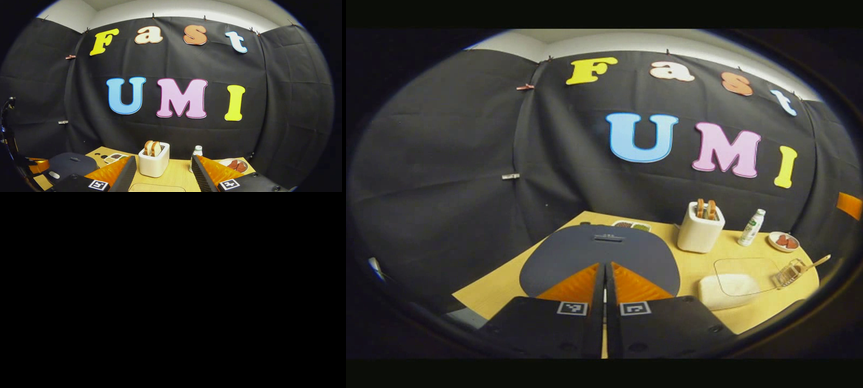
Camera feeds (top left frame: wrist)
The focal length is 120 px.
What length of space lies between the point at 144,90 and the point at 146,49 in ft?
1.27

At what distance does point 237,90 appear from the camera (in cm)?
82.6

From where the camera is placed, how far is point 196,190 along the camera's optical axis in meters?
0.36

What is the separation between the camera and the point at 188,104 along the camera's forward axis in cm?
82.3

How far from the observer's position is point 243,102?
2.680ft

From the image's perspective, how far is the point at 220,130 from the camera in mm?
802

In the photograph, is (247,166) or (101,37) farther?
(101,37)

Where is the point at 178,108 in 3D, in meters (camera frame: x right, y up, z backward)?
(0.054, -0.101, -0.817)

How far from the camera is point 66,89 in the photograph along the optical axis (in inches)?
26.48

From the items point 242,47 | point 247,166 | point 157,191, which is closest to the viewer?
point 157,191

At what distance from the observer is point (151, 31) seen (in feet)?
2.86

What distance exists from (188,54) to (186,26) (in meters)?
0.37

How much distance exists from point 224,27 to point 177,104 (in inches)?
40.38

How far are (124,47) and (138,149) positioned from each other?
37.28 inches

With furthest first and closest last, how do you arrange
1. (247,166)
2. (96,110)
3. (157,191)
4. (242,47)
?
1. (242,47)
2. (96,110)
3. (247,166)
4. (157,191)

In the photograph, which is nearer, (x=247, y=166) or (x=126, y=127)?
(x=247, y=166)

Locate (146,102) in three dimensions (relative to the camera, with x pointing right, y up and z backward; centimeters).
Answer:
(-17.2, -5.4, -81.9)

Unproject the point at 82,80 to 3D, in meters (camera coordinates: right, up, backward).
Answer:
(-0.711, 0.168, -0.735)

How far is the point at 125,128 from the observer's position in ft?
2.64

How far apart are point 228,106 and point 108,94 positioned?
940 millimetres

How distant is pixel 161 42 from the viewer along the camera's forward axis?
0.85 metres

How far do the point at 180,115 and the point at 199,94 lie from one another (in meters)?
0.22

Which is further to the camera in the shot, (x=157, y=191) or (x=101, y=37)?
(x=101, y=37)
